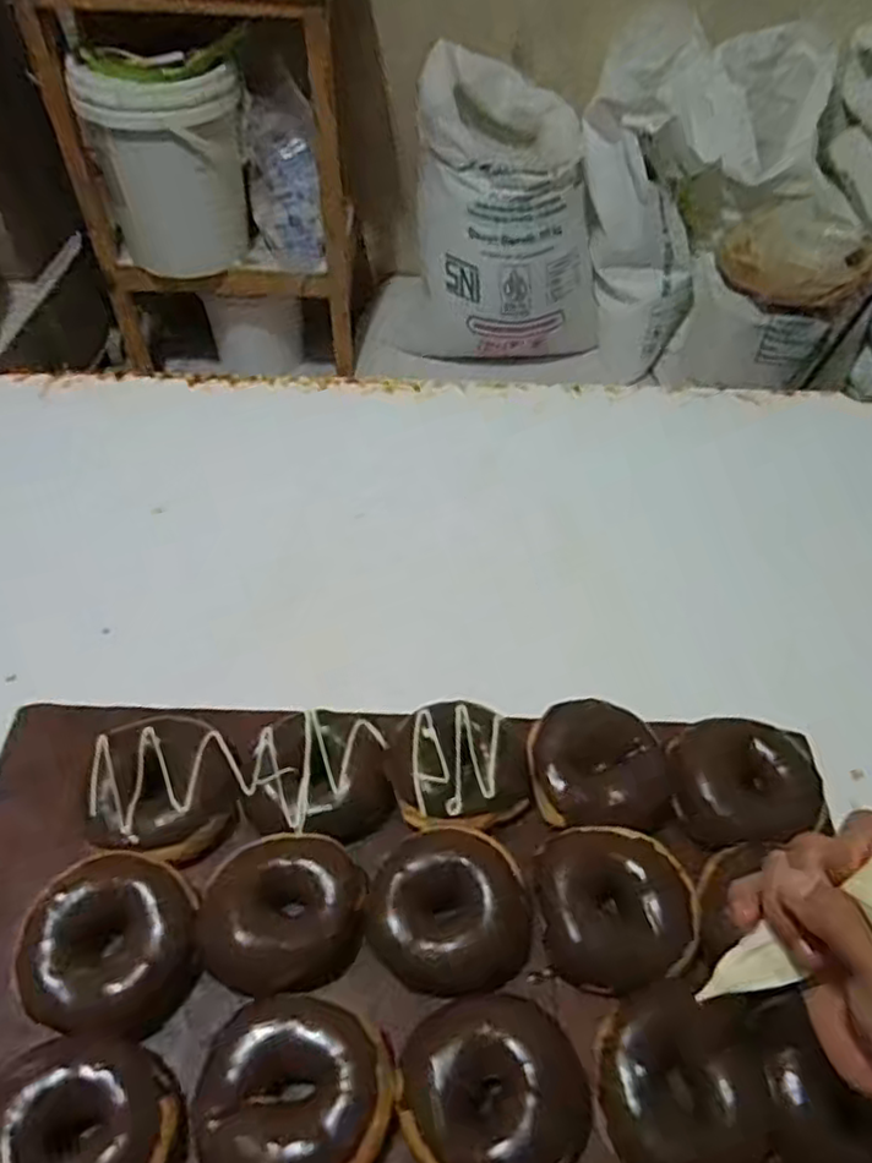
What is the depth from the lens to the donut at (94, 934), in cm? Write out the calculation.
Edge pixels: (112, 851), (110, 1034)
True span parallel to the image plane ≈ 10.7 cm
Span in the image = √((112 - 110)² + (1034 - 851)²) = 183 px
Focal length ≈ 780 px
Depth = focal length · true span / span in the image = 780 · 10.7 / 183 = 45.6 cm
